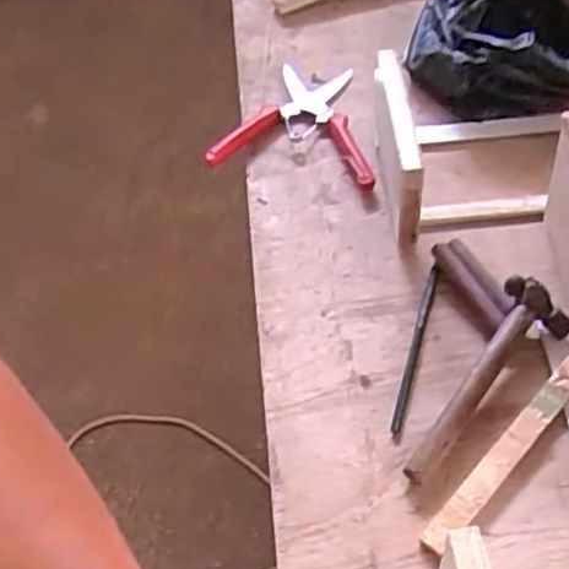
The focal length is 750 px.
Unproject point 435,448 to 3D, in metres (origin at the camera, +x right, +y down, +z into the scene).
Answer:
(0.107, 0.116, 0.509)

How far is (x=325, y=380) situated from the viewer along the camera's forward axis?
1.870ft

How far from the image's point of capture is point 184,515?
123.7cm

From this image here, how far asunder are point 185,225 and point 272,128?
102.3 cm

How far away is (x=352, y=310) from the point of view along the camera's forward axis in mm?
608

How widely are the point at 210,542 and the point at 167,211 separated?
0.807 metres

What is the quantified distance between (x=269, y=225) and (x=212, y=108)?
123.1cm

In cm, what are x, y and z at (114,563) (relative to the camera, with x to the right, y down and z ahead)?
(-8.8, 14.7, 38.6)

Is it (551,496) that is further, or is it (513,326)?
(513,326)

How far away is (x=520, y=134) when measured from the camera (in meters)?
0.700

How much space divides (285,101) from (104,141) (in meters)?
1.221

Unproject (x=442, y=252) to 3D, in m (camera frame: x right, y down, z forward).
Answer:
(0.130, -0.025, 0.611)

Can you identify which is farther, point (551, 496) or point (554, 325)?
point (554, 325)

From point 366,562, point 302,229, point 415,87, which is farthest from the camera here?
point 415,87

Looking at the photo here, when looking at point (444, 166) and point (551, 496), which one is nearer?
point (551, 496)

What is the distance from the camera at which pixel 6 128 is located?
1918 mm

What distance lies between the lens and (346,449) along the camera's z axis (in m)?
0.537

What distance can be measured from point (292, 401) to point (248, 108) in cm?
31.5

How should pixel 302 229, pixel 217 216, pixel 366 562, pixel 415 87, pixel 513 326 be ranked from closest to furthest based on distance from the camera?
1. pixel 366 562
2. pixel 513 326
3. pixel 302 229
4. pixel 415 87
5. pixel 217 216

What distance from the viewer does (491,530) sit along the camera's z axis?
0.484 meters

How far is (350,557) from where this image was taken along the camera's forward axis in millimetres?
486

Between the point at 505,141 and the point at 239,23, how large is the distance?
0.309 metres

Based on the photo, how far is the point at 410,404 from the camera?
551 millimetres
